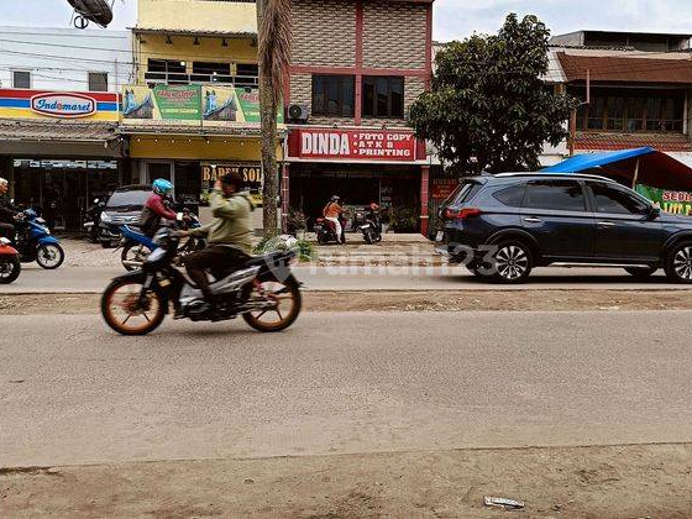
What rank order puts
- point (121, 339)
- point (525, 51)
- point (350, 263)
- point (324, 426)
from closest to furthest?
point (324, 426)
point (121, 339)
point (350, 263)
point (525, 51)

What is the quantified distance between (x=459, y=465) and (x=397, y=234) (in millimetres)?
23452

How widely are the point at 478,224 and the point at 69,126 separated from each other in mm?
17509

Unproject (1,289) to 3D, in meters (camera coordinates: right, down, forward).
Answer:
(-5.20, 0.46, 11.78)

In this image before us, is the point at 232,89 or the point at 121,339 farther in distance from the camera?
the point at 232,89

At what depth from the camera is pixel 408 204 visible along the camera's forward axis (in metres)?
28.8

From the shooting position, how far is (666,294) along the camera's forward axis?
1144 centimetres

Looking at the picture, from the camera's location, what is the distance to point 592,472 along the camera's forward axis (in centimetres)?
415

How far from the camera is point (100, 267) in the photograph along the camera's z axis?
54.5 ft

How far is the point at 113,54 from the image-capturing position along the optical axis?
28.7 metres

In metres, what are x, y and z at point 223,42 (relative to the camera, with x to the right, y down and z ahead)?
(-4.48, -7.92, 28.05)

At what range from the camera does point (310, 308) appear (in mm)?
10102

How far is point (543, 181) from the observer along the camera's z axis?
12.9m

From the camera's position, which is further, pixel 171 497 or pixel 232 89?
pixel 232 89

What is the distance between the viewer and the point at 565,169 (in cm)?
1795

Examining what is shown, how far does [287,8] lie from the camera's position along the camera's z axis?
17.2 meters

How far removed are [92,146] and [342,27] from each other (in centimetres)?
982

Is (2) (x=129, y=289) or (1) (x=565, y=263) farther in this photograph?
(1) (x=565, y=263)

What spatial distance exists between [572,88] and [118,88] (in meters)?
17.4

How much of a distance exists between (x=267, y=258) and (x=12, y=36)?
25348 millimetres

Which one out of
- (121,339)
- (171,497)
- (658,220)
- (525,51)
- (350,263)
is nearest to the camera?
(171,497)

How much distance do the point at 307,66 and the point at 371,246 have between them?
27.0 feet

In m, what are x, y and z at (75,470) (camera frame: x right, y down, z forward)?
(-1.48, 1.15, 4.24)
